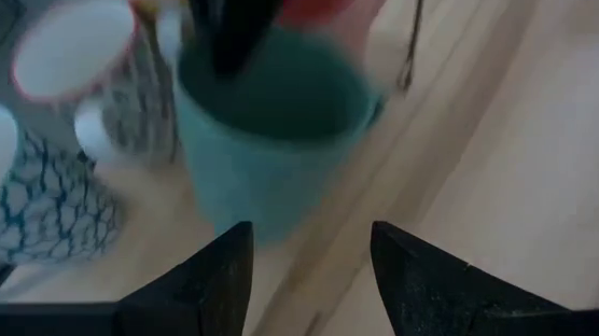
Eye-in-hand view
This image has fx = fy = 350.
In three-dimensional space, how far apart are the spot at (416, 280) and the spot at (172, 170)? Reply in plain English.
Between the spot at (416, 280) and the spot at (172, 170), the distance is 238 millimeters.
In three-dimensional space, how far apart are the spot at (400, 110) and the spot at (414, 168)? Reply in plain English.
Between the spot at (400, 110) and the spot at (414, 168), the distance is 59 millimeters.
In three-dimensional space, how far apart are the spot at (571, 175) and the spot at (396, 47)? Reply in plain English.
Between the spot at (571, 175) and the spot at (396, 47), the distance is 183 millimeters.
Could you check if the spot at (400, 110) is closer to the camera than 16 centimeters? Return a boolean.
False
